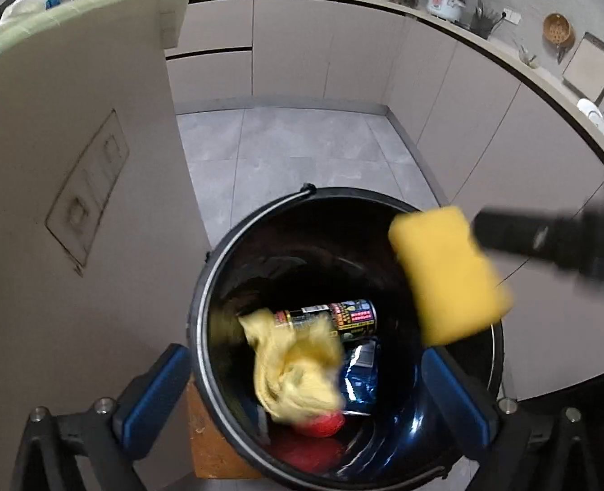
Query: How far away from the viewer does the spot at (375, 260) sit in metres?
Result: ~0.29 meters
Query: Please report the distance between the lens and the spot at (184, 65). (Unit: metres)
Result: ~1.24 meters
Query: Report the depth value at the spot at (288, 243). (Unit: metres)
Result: ~0.26 meters
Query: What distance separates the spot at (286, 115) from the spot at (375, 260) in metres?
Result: ~1.52 meters
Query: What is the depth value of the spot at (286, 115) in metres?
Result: ~1.56 meters
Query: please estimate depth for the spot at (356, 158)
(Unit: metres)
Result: ~1.37 meters
